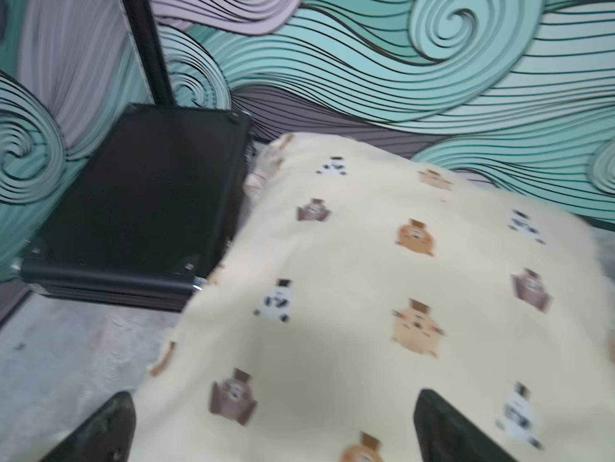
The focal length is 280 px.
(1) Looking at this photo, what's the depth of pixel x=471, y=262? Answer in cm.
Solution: 23.4
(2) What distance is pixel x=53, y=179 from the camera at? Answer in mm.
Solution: 346
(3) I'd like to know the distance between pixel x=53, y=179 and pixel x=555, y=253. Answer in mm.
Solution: 563
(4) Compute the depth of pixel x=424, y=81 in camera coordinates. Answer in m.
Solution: 0.421
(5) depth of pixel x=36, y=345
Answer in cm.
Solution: 25.7
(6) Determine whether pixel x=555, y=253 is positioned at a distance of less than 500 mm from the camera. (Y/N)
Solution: Y
